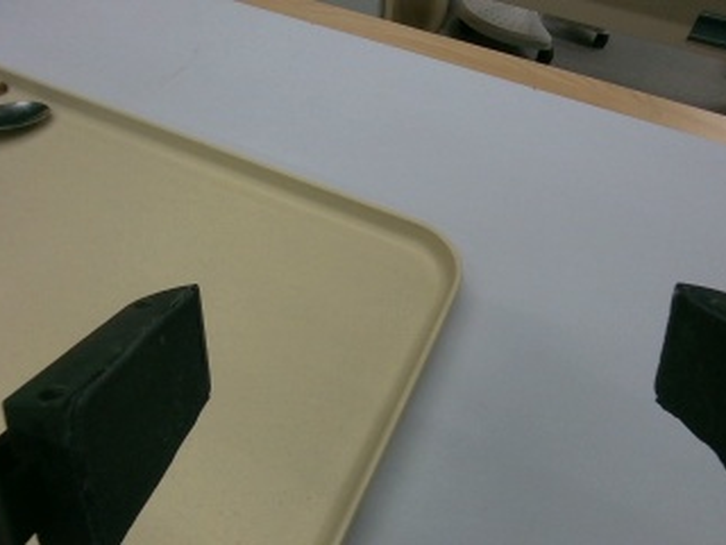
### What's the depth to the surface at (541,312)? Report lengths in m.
0.235

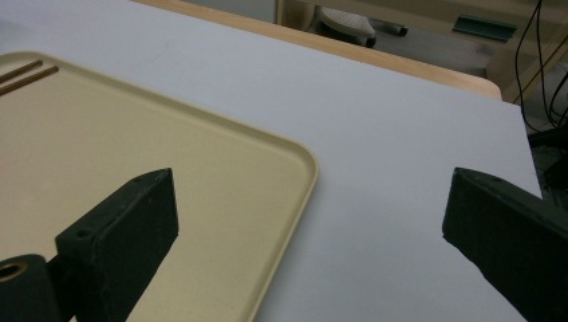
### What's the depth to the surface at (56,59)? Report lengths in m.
0.324

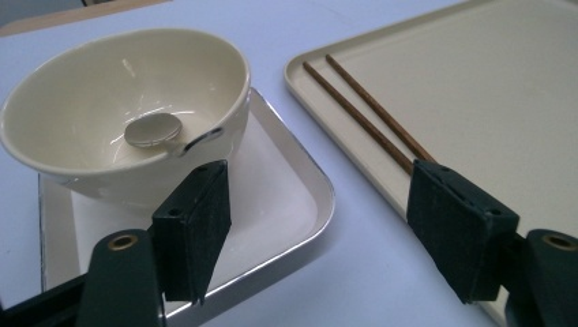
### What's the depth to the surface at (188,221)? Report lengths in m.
0.068

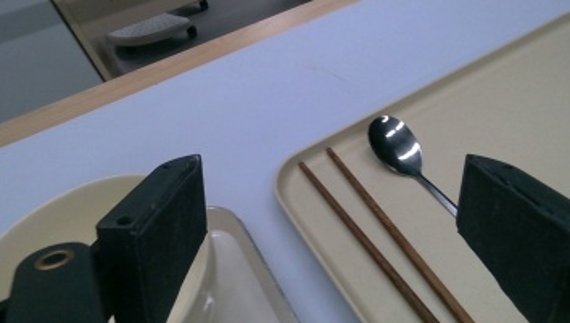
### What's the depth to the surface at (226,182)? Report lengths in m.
0.278

